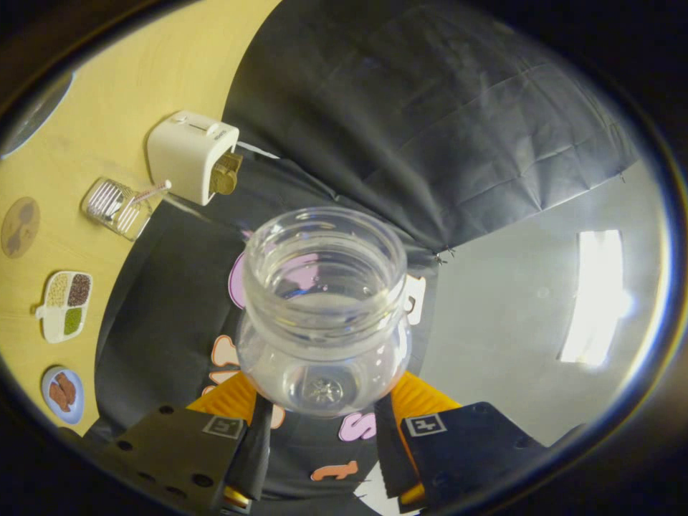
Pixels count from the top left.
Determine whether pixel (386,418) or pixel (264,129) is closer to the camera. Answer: That would be pixel (386,418).
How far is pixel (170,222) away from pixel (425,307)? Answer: Roughly 1.256 meters in a straight line.
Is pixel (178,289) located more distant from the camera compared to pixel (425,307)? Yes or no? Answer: No
